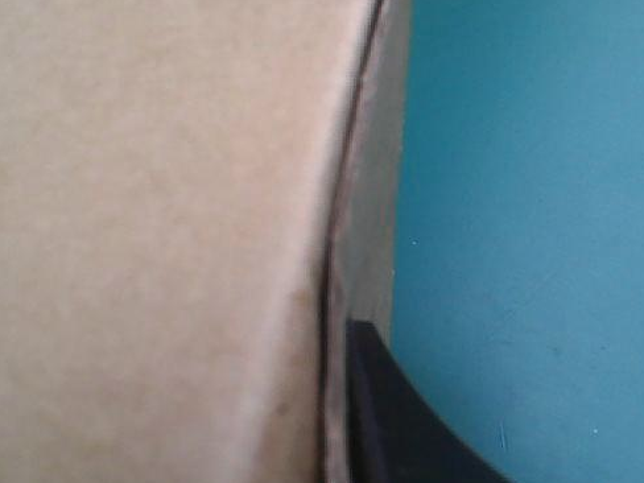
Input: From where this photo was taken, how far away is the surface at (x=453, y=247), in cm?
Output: I'd say 27.5 centimeters.
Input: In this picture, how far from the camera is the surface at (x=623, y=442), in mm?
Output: The surface at (x=623, y=442) sits about 232 millimeters away.
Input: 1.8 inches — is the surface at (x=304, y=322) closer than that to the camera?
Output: no
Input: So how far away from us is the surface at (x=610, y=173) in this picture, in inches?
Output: Somewhere near 10.6 inches.
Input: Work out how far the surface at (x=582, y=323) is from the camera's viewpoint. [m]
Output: Roughly 0.250 meters from the viewpoint.
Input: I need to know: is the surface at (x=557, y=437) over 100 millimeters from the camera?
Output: yes
